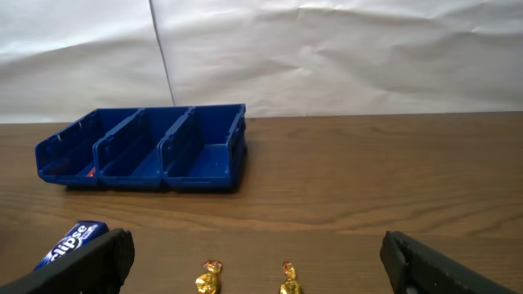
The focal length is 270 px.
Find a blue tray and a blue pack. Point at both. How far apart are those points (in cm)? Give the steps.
Blue tray: pixel (172, 147), depth ≈ 39.3 cm
Blue pack: pixel (87, 229), depth ≈ 31.6 cm
Offset across the image ≈ 12.4 cm
Depth offset = 39.3 − 31.6 = 7.7 cm
Straight-line distance = √(offset across the image² + depth offset²) = √(12.4² + 7.7²) = 14.6 cm
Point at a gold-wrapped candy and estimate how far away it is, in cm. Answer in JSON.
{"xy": [207, 281], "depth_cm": 26.4}
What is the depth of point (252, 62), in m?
0.558
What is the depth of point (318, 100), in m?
0.586
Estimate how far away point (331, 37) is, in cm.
52.0
